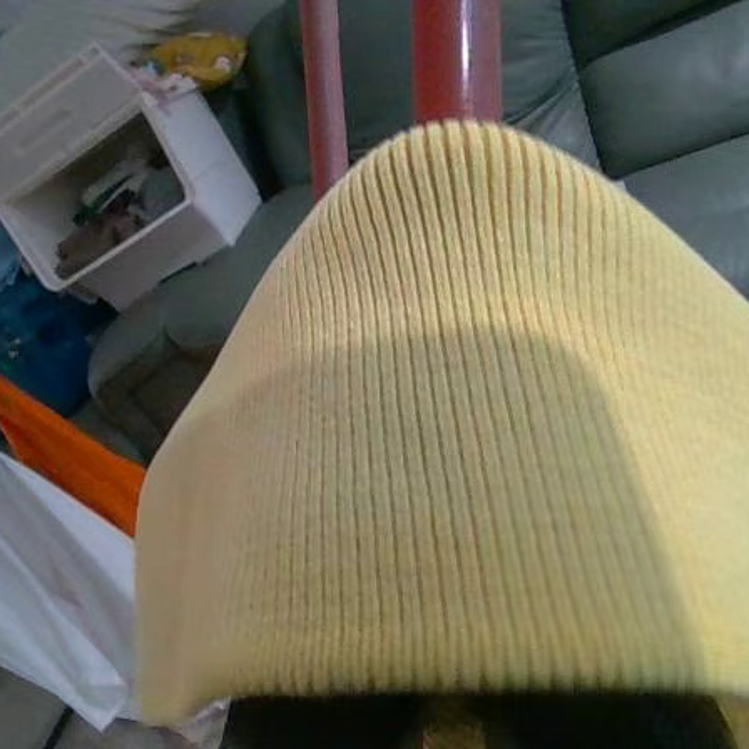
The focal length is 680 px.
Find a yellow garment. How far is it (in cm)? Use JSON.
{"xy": [492, 447], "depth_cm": 6.0}
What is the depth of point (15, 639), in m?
0.813
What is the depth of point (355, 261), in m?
0.069
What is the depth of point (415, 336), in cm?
6.3
